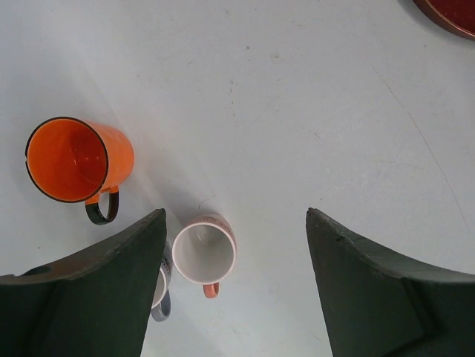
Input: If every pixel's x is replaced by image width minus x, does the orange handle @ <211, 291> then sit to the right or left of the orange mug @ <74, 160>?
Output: left
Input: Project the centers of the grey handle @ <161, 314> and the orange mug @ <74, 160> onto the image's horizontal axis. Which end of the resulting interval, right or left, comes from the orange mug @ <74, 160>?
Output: left
